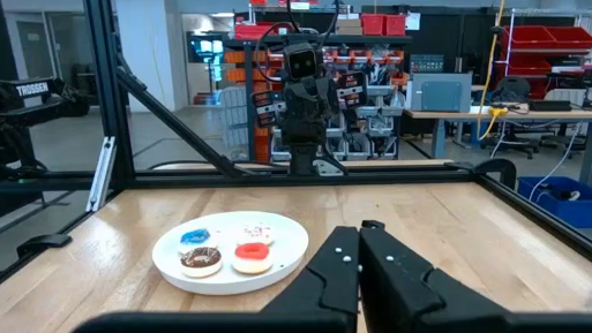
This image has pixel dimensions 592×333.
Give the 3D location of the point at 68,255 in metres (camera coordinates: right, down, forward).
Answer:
(-0.300, 0.118, 0.510)

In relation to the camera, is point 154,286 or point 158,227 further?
point 158,227

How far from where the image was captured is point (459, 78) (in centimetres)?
225.7

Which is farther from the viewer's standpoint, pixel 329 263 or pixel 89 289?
pixel 89 289

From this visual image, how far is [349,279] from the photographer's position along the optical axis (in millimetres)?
69

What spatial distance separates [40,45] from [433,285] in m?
5.808

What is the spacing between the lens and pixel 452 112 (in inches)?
90.74

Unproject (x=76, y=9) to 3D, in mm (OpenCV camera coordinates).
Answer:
(-2617, -1879, 4642)

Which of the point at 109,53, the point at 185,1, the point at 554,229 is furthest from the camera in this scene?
the point at 185,1

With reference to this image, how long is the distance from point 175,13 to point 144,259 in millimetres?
5259

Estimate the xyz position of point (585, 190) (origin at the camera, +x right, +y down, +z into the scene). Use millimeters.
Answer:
(2016, 168, 2437)

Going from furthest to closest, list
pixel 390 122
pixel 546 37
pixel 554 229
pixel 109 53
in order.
pixel 546 37
pixel 390 122
pixel 109 53
pixel 554 229

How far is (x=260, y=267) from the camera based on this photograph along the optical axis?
43.3 cm

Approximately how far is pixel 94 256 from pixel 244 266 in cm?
21.8

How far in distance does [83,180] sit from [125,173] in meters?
0.084

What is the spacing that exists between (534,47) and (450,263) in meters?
3.866

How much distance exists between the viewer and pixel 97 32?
27.05 inches

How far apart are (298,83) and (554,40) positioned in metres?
3.959

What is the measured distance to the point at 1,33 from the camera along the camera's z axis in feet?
8.795

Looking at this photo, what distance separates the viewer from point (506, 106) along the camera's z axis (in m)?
2.390

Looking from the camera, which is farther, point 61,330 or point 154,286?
point 154,286

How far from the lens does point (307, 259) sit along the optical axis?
479mm

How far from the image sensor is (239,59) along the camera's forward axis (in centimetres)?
291.7
